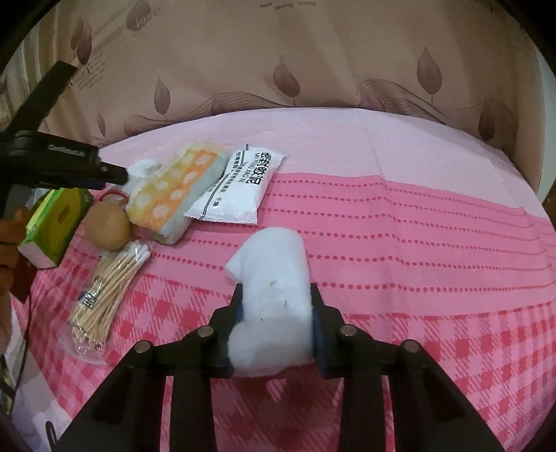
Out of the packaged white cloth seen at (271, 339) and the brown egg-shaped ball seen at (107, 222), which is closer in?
Looks like the packaged white cloth.
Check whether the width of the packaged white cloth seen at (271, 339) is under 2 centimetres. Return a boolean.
False
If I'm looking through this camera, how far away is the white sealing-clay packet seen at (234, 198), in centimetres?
I'd estimate 16.6 centimetres.
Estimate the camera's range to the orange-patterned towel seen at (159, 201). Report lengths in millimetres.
157 millimetres from the camera.
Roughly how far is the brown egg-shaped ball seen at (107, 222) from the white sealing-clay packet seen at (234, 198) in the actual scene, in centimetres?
10.7 centimetres
